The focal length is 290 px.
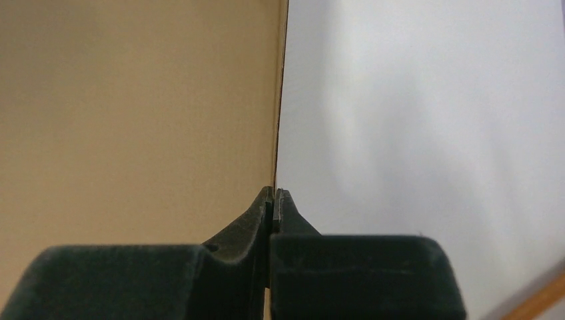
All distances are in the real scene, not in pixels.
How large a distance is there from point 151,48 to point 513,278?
42.6 cm

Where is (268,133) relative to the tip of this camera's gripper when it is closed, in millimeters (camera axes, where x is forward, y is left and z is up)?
(55, 8, 36)

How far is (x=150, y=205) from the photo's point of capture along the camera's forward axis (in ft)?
0.665

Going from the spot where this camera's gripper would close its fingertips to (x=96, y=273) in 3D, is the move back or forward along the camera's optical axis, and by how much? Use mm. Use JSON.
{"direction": "back", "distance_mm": 118}

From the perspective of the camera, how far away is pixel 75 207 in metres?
0.199

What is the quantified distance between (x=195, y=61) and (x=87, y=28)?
0.068 metres

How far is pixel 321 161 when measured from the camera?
0.788 ft

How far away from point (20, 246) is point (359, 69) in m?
0.281

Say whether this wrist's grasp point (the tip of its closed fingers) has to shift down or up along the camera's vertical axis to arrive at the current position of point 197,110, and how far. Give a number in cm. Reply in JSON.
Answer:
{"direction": "up", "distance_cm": 5.1}

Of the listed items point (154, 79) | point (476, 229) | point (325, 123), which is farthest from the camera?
point (476, 229)

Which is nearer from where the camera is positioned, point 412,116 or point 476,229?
point 412,116

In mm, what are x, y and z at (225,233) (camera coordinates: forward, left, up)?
(86, 19, -22)

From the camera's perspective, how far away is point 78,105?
0.616 feet

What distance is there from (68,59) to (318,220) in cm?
21.4

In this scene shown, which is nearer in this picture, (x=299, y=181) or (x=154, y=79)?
(x=154, y=79)

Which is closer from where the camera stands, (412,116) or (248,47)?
(248,47)

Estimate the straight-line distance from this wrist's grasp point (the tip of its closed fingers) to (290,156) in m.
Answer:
0.086

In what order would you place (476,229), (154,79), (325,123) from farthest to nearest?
(476,229), (325,123), (154,79)

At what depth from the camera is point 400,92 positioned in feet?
0.812

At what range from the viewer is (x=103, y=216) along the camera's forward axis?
0.201 metres

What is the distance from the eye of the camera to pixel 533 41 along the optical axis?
0.892ft

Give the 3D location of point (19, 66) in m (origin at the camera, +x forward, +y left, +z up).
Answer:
(0.179, 0.168, 0.058)

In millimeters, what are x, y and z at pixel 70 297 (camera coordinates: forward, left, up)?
(30, 23, -14)

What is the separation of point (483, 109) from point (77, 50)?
0.333m

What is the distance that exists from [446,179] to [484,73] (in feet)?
0.343

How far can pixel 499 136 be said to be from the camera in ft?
0.928

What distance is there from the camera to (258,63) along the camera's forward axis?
0.643ft
